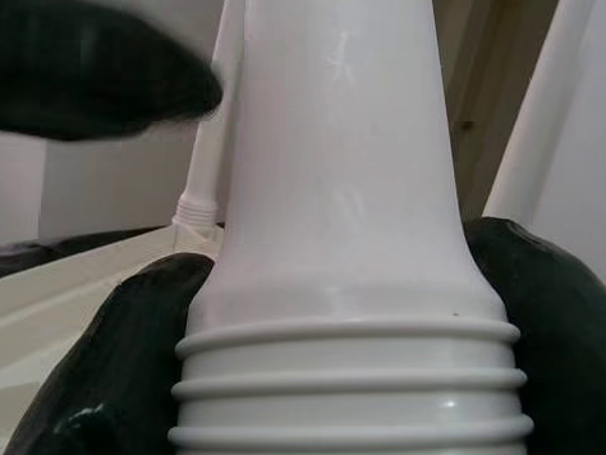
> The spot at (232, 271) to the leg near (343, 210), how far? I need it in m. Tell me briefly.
Estimated: 0.016 m.
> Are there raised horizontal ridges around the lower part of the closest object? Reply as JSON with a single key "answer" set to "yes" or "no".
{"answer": "yes"}
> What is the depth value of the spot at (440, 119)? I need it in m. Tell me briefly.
Depth: 0.074 m.
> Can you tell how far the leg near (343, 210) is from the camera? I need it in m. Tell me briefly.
Depth: 0.065 m.
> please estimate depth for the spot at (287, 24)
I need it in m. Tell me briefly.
0.072 m.
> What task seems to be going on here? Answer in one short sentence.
A gripper seems to be handling a leg-like part of what may be a piece of plastic furniture.
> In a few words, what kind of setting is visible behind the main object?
Indoors, near plain pale walls
